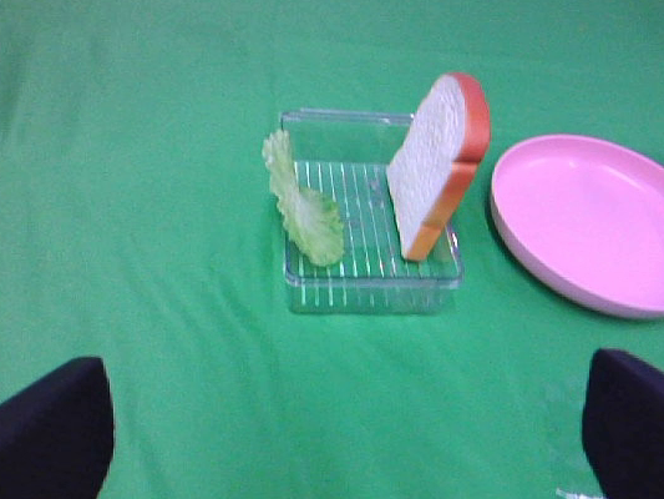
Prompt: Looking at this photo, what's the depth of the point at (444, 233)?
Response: approximately 0.487 m

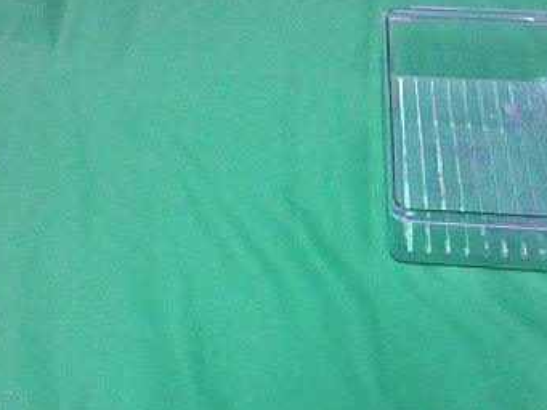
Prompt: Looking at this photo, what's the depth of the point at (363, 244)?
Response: approximately 0.467 m

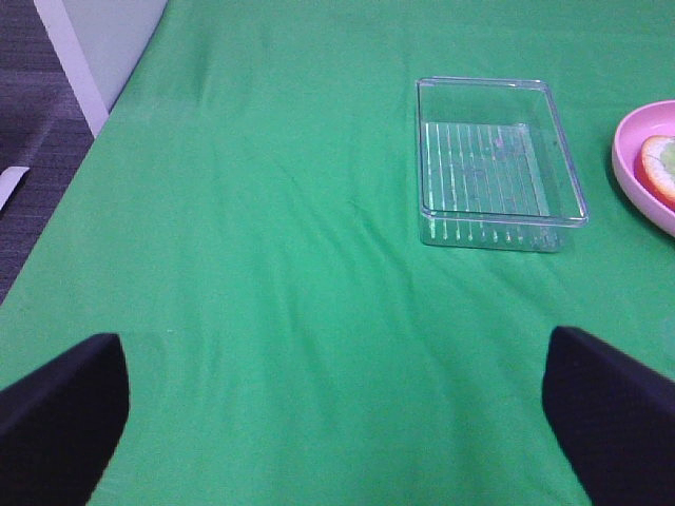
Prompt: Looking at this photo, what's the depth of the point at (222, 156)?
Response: approximately 0.531 m

